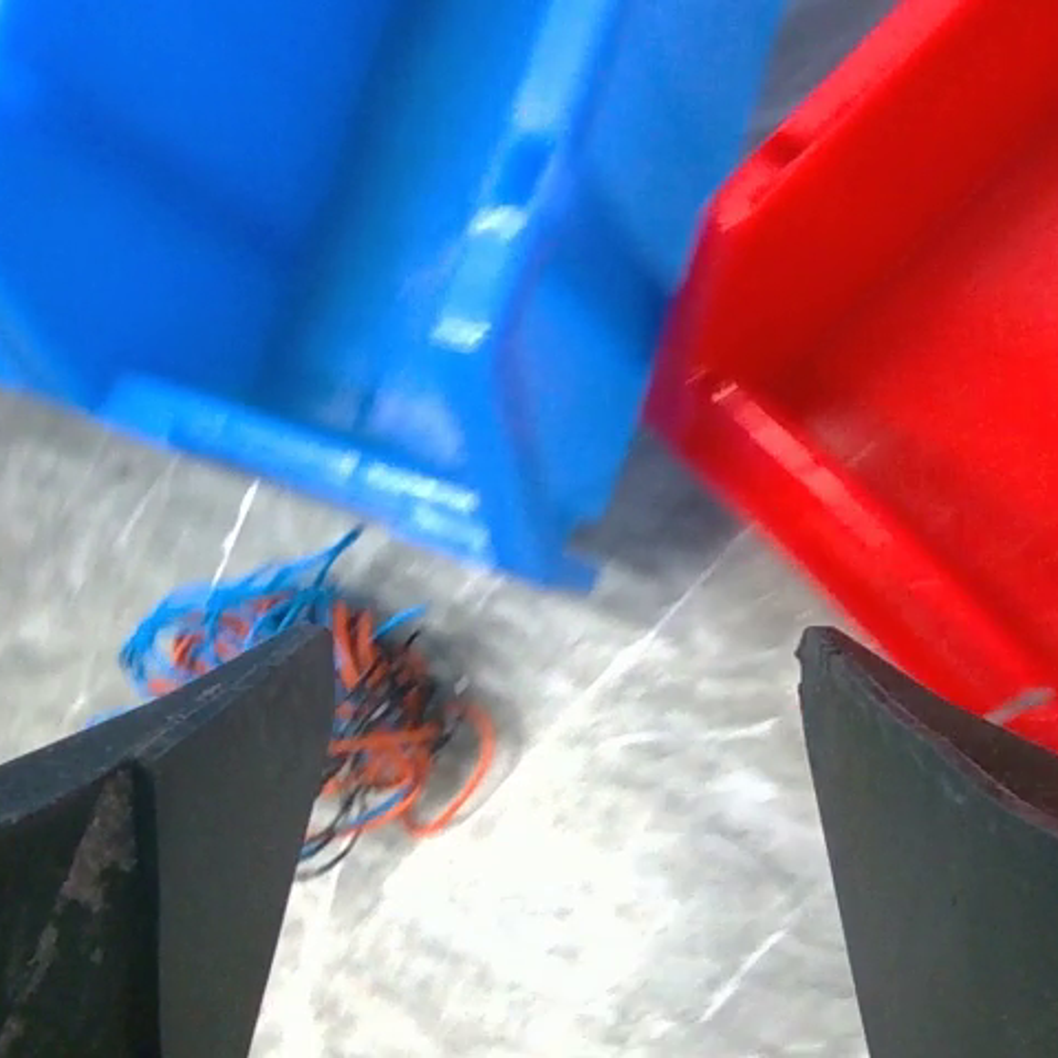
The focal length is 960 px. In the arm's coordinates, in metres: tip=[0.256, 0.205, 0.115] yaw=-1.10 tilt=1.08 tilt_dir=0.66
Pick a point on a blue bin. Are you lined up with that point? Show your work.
Blue bin: at (296, 230)
Spot straight below the gripper: (716, 664)
Error right in the image: about -0.127 m
Error up in the image: about 0.136 m
Image right, in the arm's axes = (cos(yaw), sin(yaw)) = (cos(-1.10), sin(-1.10)) = (0.454, -0.891)
Image up, in the arm's axes = (-sin(yaw), cos(yaw)) = (0.891, 0.454)
Move = error right * image right + error up * image up = -0.127 * (0.454, -0.891) + 0.136 * (0.891, 0.454) = (0.064, 0.175) m
New position = tip + move = (0.256, 0.205) + (0.064, 0.175) = (0.320, 0.380) m
Distance to move = sqrt(0.064^2 + 0.175^2) = 0.186 m
Lined up (within 0.02 m)? 0.186 >= 0.02, so no
